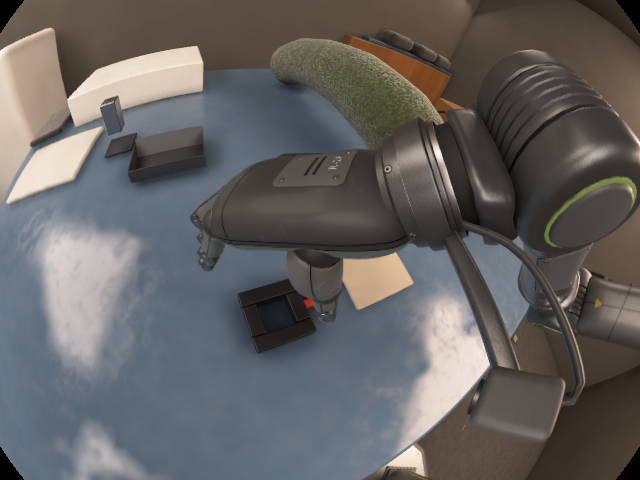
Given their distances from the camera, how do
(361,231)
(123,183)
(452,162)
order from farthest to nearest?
(123,183)
(361,231)
(452,162)

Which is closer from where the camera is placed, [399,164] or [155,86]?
[399,164]

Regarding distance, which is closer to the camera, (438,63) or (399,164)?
(399,164)

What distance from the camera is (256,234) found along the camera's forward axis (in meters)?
0.115

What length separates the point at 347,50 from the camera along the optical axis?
47.4cm

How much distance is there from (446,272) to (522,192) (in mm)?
476

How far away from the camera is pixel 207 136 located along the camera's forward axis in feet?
1.716

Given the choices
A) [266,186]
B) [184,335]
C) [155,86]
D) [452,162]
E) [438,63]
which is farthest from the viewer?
[438,63]

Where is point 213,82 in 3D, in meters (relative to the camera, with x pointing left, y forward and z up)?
(0.453, 0.743, 0.670)

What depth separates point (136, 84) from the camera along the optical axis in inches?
19.13

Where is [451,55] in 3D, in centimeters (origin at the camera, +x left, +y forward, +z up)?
(-140.6, 160.0, 197.3)

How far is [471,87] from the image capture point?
1.597 m

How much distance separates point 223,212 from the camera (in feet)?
0.397

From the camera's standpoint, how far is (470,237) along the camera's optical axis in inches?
22.43

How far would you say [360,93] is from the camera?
44.2 centimetres

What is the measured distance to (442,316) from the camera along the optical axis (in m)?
0.400

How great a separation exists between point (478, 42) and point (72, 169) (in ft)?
9.874

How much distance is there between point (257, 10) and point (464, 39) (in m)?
2.057

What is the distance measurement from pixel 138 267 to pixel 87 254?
13.6 centimetres

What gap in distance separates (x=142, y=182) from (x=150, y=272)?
9.12 inches

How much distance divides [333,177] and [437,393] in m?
0.418

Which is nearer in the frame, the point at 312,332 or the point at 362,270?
the point at 312,332

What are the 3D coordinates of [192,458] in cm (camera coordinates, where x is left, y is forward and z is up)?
(17.3, 17.3, -29.6)
